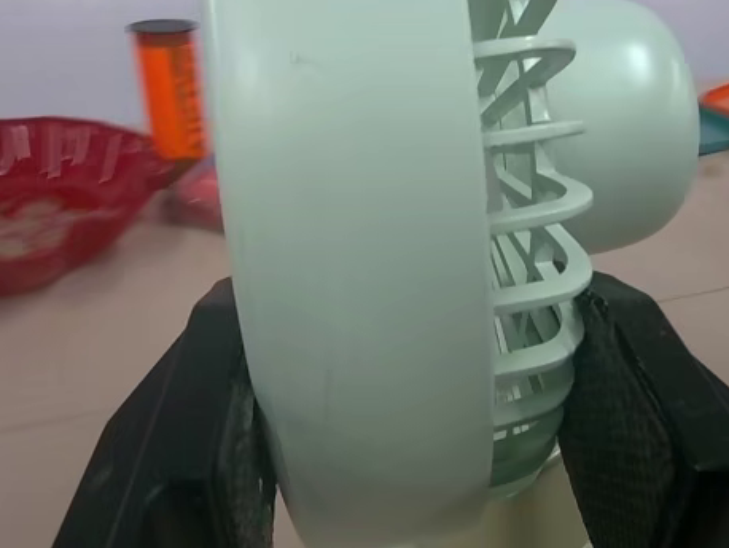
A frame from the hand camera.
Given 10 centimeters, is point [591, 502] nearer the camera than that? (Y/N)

Y

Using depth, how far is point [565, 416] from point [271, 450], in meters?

0.038

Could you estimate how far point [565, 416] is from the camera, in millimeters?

82

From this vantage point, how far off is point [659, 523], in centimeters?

6.2

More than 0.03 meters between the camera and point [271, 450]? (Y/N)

Y

